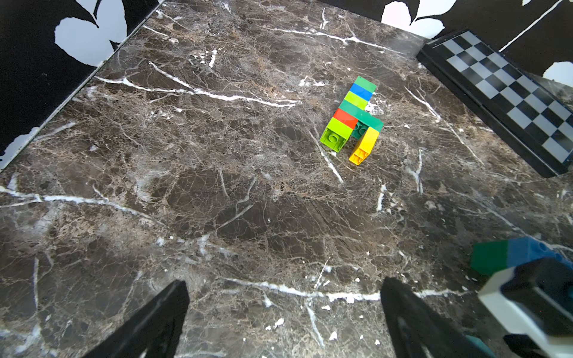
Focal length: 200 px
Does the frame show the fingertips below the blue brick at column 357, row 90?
Yes.
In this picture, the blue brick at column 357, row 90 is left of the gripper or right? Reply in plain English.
For the blue brick at column 357, row 90, it's right.
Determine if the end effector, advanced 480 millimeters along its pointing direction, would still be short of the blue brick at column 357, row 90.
no
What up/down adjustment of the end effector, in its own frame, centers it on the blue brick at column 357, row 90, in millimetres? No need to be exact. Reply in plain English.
57 millimeters up.
